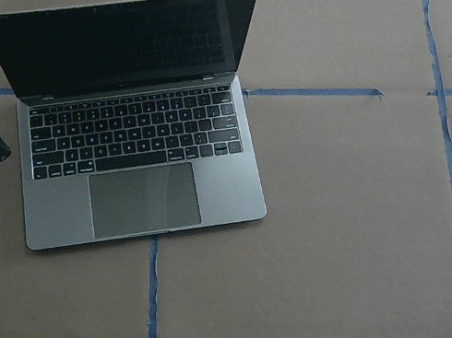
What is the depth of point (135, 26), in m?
0.912
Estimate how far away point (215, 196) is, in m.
0.831
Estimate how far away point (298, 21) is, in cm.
94.0
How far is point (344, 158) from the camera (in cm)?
86.2
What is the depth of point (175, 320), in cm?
78.8
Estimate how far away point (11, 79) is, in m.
0.902
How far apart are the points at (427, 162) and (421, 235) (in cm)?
10.2
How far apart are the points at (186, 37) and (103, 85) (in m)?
0.136
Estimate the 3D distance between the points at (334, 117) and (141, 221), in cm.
30.5
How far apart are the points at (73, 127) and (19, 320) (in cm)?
25.8
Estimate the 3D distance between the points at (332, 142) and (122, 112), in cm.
28.7
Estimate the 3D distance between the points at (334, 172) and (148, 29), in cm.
32.4
